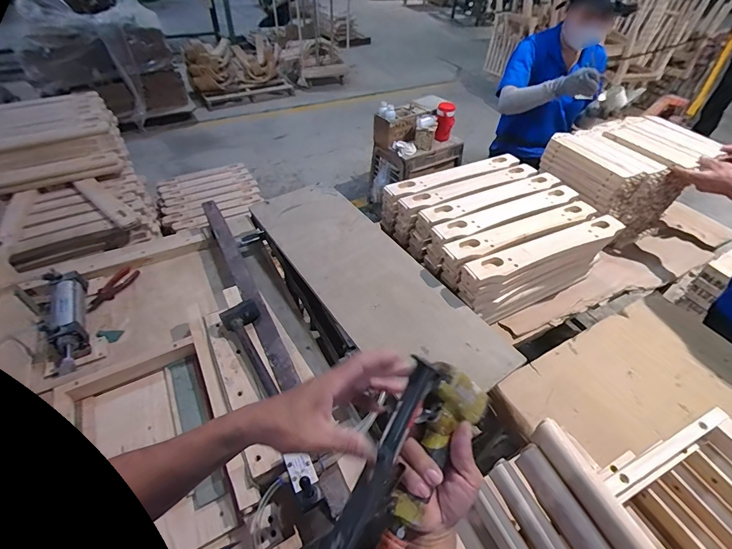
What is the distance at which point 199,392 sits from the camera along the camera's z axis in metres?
0.763

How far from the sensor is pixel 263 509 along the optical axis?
59.5 centimetres

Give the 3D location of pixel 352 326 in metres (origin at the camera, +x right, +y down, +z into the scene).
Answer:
(-0.031, 0.116, 0.796)

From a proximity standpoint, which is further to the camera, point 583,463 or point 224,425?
point 583,463

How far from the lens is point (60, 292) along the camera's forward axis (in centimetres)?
86.0

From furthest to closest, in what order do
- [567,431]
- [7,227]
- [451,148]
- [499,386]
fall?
[451,148], [7,227], [499,386], [567,431]

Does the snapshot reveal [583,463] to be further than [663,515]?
No

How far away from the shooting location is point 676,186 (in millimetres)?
1149

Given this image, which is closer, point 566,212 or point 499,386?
point 499,386

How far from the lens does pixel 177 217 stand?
1748 mm

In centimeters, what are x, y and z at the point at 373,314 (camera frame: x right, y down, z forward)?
(1.6, 9.3, 81.9)

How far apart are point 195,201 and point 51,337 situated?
3.981ft

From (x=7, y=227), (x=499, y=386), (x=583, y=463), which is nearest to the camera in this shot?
(x=583, y=463)

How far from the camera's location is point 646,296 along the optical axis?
1055 mm

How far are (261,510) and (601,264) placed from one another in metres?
1.173

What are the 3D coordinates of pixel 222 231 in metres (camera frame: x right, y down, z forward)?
(-0.434, -0.130, 1.083)

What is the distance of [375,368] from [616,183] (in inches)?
40.02

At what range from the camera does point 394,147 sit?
6.823 ft

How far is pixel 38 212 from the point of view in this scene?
121.8 centimetres

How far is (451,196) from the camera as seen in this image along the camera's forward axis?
40.71 inches

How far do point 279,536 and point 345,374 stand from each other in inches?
17.26

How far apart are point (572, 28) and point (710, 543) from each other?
1.489 metres

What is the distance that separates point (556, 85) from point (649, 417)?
103.0 centimetres
